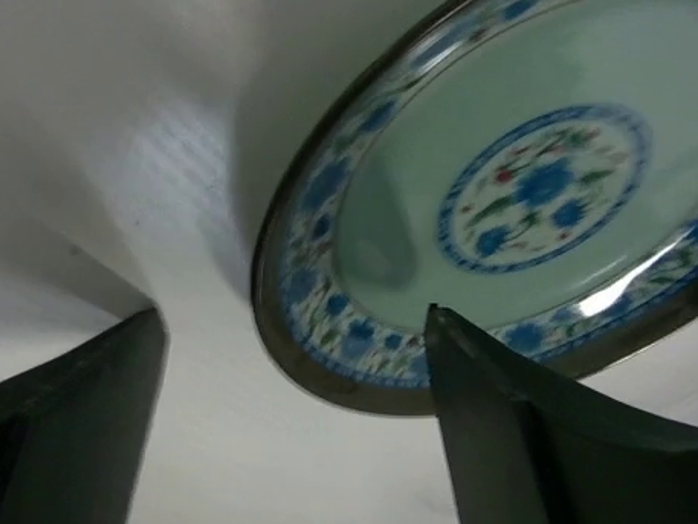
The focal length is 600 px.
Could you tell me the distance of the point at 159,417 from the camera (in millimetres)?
180

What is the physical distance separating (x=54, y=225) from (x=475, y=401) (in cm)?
8.6

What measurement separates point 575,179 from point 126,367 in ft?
0.360

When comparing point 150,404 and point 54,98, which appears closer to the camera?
point 54,98

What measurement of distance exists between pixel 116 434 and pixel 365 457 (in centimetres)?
15.2

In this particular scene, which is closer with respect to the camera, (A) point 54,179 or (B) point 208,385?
(A) point 54,179

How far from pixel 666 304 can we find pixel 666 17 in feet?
0.344

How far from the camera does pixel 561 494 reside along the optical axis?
6.8 cm

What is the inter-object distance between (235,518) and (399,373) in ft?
0.429

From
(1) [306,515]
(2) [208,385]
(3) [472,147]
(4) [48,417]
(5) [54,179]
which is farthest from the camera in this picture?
(1) [306,515]

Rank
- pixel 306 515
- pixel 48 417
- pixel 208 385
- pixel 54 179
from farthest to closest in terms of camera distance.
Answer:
pixel 306 515, pixel 208 385, pixel 54 179, pixel 48 417

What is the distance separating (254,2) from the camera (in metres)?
0.093

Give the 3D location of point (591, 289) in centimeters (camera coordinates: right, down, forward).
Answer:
(7.3, 0.8, 18.5)

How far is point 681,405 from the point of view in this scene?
29.8cm

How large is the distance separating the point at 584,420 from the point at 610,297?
0.123 m

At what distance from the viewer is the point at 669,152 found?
0.148m

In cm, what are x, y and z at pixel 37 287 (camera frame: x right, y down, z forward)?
(-6.8, 0.6, 12.6)

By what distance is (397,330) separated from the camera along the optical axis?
0.170m

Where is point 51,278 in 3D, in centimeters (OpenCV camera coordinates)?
(-6.4, 0.4, 12.5)

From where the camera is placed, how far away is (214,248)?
0.132 m

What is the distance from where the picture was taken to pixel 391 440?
0.239 m

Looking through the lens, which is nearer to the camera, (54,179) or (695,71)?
(54,179)

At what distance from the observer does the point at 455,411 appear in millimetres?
115
